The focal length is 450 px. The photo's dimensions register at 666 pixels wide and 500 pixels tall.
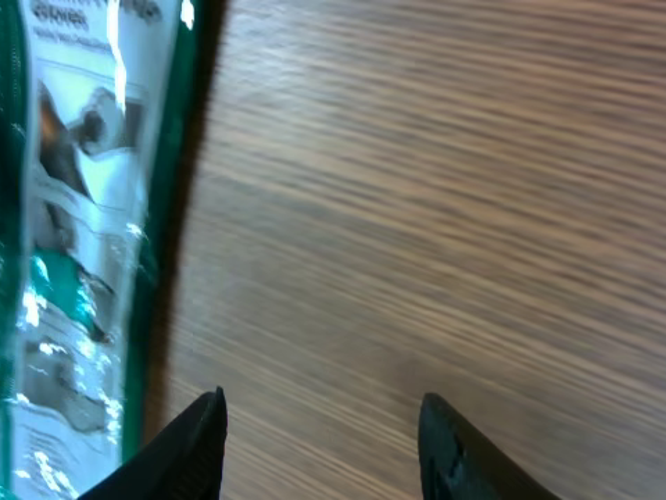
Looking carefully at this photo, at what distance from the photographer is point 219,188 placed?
5.69 inches

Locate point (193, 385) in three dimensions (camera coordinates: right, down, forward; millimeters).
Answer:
(-52, 50, 165)

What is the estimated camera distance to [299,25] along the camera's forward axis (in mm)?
125

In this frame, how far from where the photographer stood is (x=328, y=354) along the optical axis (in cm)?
14.2

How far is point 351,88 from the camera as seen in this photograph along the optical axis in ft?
0.406

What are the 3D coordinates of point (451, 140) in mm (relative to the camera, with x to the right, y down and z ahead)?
(31, -28, 118)

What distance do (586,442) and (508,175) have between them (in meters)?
0.074

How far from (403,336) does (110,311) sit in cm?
10.5

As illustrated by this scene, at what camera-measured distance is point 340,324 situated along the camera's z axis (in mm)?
139

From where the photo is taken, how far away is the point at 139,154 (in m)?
0.144

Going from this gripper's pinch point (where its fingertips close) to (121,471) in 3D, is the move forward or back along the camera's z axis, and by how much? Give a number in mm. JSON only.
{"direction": "back", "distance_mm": 34}

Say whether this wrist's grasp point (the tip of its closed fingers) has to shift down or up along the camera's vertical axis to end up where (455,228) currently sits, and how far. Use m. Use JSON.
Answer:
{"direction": "up", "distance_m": 0.040}

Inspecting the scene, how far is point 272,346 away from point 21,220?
0.347ft

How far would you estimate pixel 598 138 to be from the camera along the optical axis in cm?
10.6

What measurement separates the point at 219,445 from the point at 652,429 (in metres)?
0.106

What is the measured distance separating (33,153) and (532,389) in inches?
6.98

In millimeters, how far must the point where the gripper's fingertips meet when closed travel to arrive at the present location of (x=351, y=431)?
56

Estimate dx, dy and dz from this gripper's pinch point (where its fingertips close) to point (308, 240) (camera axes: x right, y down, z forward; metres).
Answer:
(-0.005, -0.037, 0.042)

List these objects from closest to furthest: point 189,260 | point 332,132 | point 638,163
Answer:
point 638,163
point 332,132
point 189,260

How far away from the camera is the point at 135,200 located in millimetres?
148

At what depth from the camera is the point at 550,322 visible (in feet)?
0.387

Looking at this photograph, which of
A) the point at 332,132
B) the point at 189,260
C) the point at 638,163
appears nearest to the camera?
the point at 638,163

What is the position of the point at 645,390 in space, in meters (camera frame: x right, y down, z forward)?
(0.078, 0.035, 0.113)

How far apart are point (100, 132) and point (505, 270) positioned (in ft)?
0.432

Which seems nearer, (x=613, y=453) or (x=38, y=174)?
(x=613, y=453)

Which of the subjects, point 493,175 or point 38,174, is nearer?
point 493,175

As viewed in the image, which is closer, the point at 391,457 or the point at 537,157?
the point at 537,157
